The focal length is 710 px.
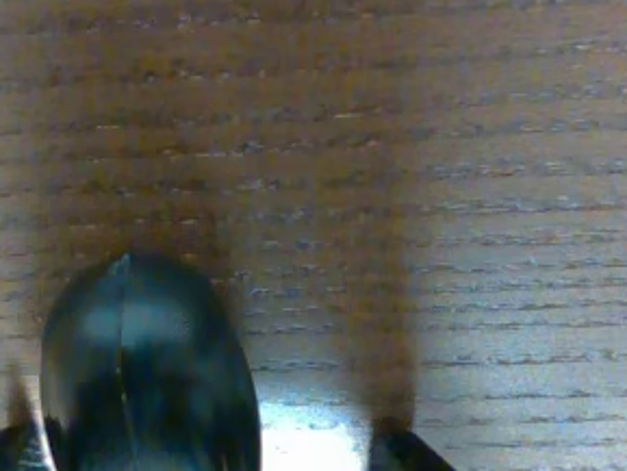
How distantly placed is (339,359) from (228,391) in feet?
0.058

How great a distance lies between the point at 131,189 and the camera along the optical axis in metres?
0.076

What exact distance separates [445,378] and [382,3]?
0.048 m

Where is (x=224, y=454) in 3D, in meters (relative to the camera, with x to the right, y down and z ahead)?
(-0.010, 0.024, 0.077)

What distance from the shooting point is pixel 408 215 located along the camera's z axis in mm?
81

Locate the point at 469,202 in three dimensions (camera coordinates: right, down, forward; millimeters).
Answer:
(17, -4, 82)

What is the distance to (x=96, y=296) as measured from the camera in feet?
0.240

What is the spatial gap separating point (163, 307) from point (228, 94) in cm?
2.3

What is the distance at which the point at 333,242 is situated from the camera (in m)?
0.082

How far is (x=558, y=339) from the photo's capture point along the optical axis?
0.299 ft

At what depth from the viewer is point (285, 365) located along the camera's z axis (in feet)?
0.293

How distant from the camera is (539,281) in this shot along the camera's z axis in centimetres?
8.7

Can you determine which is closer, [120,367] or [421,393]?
[120,367]

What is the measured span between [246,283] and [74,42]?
1.31 inches

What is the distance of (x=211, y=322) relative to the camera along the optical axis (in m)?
0.076

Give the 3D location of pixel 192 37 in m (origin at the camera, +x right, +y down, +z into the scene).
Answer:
(-0.012, -0.020, 0.069)

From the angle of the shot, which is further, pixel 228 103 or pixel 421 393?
pixel 421 393

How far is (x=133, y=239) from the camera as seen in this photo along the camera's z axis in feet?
0.259

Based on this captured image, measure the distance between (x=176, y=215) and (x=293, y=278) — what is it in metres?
0.016

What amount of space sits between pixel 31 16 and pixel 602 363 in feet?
0.258
